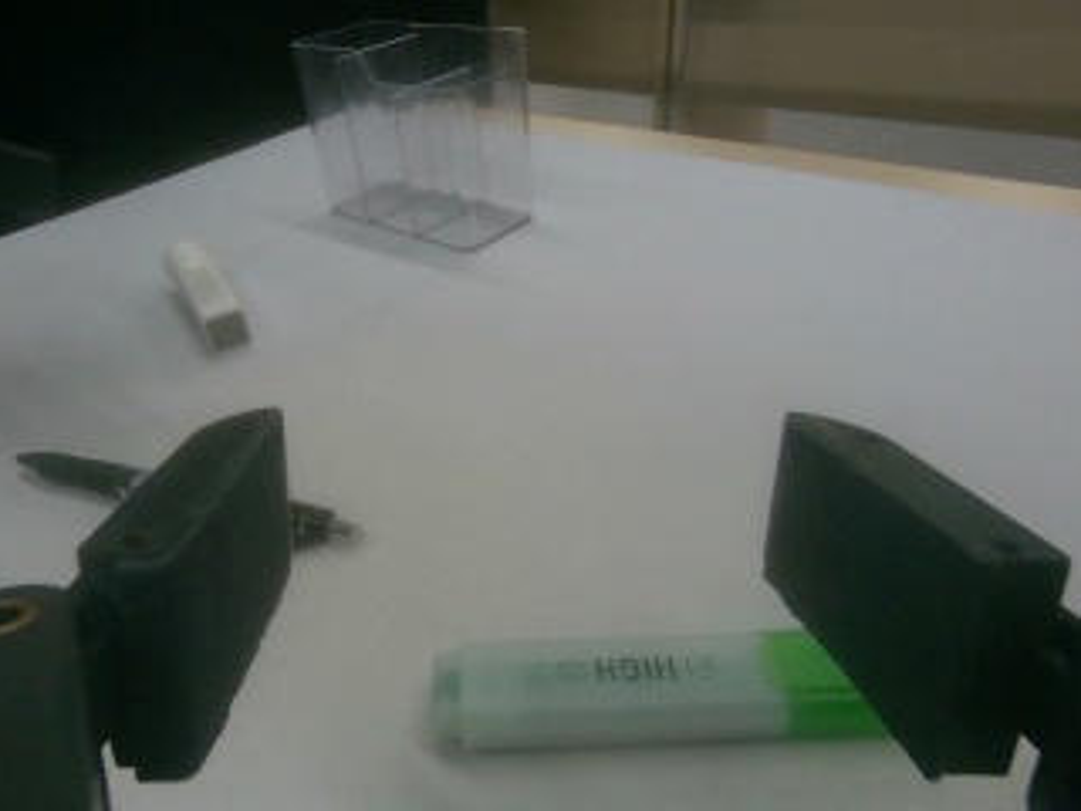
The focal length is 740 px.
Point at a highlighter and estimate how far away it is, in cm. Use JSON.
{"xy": [626, 691], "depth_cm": 17.0}
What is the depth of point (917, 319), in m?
0.306
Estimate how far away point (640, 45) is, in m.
1.738
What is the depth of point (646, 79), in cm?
176.7
